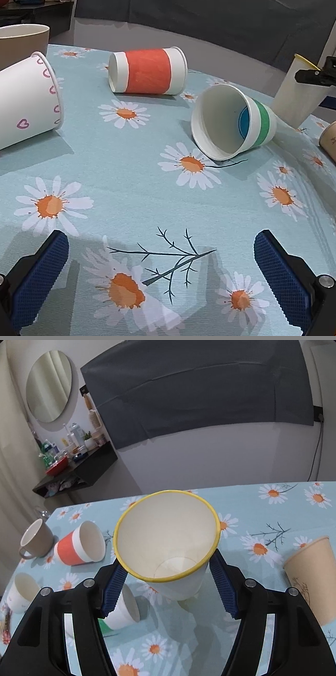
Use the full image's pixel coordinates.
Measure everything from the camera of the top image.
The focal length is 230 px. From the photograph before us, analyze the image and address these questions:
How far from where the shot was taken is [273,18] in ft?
2.529

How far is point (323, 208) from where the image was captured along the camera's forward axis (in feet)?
0.756

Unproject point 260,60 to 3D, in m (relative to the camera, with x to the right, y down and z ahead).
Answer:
(0.426, -0.489, 0.914)

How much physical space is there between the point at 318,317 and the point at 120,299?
100 mm

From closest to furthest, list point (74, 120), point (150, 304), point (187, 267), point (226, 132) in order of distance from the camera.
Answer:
point (150, 304), point (187, 267), point (74, 120), point (226, 132)

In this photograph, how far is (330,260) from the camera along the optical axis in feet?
0.569

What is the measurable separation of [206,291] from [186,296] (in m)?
0.015

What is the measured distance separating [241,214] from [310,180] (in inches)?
6.10

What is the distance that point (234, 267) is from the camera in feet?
0.483

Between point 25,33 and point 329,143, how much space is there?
541mm

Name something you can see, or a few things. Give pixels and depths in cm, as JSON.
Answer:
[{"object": "daisy tablecloth", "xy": [123, 186], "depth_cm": 17.5}, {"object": "green-and-blue cup", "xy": [232, 122], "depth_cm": 23.9}, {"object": "orange-banded cup", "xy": [147, 71], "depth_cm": 26.6}, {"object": "brown mug", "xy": [14, 47], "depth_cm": 21.4}, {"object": "heart-print cup", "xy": [7, 111], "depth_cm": 13.3}]

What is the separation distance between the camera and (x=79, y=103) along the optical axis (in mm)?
246

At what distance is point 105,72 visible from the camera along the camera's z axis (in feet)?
1.090

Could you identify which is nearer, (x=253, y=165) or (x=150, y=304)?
(x=150, y=304)

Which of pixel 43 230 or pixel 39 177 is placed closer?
pixel 43 230

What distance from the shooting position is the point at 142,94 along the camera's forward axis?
30.2 cm

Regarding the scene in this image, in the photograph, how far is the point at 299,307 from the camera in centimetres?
6.3

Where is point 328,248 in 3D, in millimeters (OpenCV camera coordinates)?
(165, 82, 184)
